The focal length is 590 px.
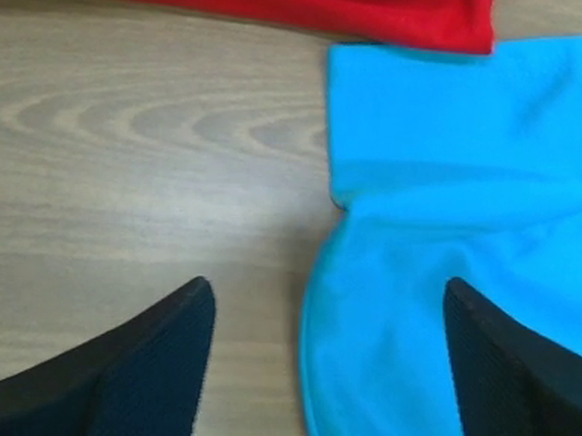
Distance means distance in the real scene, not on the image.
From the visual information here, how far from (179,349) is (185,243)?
0.438 ft

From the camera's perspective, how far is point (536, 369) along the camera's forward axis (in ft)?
0.275

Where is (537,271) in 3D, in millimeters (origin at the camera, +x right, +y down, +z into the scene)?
(110, 24, 252)

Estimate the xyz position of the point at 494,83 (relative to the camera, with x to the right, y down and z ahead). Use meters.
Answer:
(0.091, -0.061, 0.256)

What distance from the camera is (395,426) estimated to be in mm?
249

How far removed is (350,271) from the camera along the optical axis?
249 mm

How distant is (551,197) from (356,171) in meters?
0.089

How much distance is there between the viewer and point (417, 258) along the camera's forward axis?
0.825ft

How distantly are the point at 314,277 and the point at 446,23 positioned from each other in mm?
119

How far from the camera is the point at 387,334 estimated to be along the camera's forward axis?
249mm

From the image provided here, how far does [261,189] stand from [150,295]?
64 mm

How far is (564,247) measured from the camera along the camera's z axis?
0.253 meters

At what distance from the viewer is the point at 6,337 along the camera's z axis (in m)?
0.250

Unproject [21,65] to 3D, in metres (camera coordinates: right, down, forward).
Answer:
(-0.111, -0.064, 0.255)

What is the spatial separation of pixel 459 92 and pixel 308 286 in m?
0.109

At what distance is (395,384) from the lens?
0.249 m

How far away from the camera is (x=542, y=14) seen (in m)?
0.262

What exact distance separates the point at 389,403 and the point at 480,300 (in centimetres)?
14.2
